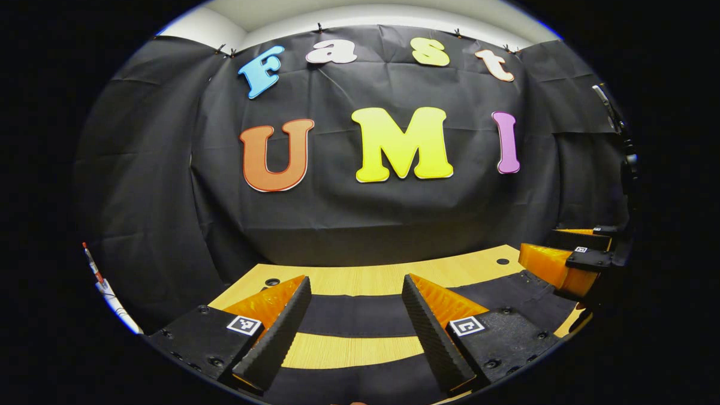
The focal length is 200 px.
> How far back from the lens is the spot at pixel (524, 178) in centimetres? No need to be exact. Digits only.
60
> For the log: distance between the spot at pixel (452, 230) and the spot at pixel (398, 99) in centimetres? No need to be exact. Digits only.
56
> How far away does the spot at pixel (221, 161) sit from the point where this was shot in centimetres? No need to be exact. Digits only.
55
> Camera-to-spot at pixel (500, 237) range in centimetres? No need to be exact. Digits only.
64
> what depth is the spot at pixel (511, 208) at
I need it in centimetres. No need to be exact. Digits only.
61
